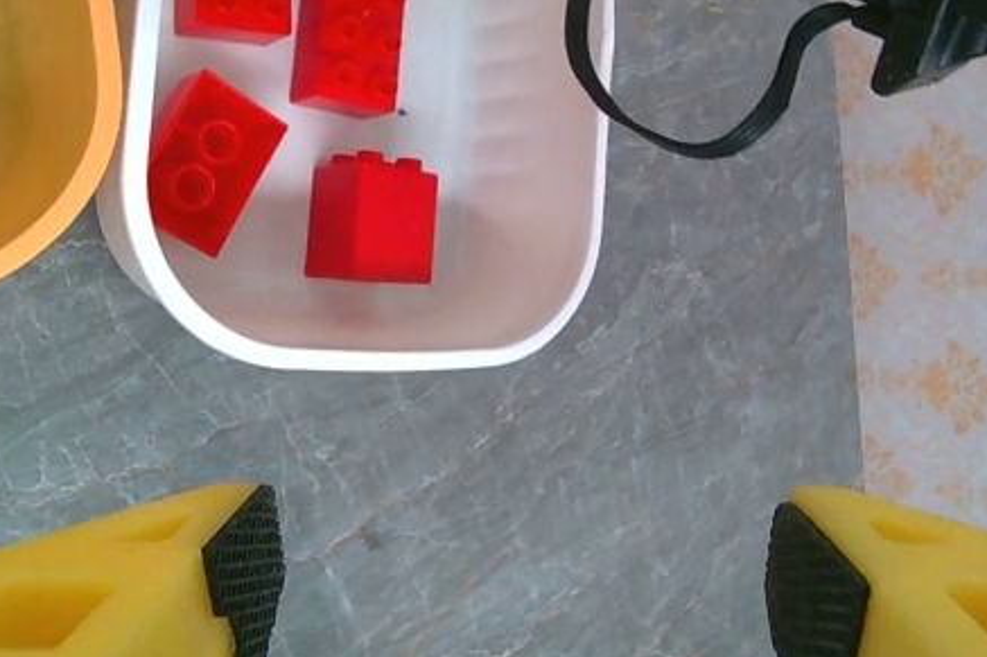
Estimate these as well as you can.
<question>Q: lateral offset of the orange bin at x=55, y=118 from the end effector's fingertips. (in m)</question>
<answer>0.117 metres left</answer>
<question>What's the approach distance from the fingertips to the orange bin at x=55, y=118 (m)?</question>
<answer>0.135 metres</answer>
